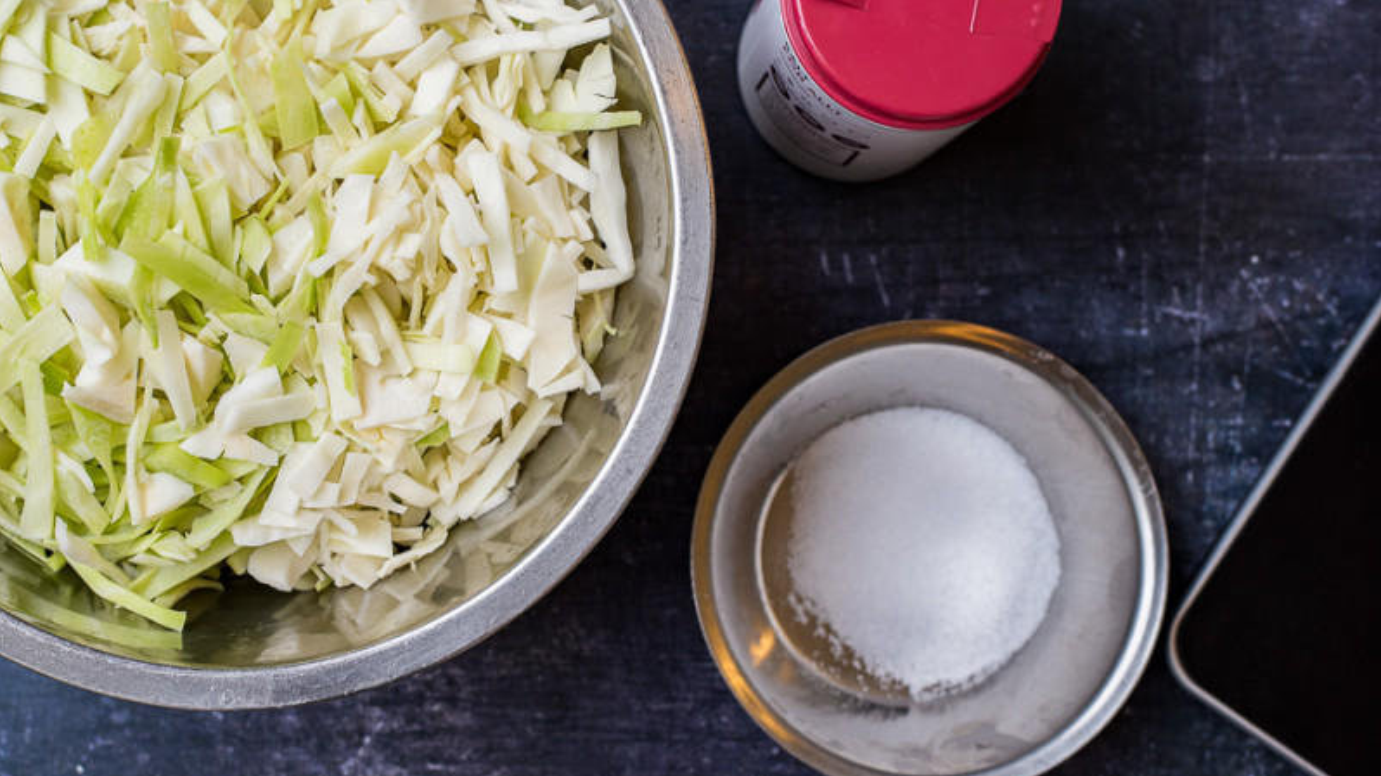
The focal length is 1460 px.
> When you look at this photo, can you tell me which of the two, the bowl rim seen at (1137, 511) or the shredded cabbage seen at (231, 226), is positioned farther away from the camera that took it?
bowl rim
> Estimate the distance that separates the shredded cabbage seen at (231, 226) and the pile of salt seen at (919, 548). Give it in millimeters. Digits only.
209
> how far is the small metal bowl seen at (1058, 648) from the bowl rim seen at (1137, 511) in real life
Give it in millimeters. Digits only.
44
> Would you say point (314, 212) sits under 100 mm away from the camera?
No.
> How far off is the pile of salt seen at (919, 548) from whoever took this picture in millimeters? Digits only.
401
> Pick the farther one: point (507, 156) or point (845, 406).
point (845, 406)
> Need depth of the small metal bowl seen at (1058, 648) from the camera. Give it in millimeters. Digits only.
403
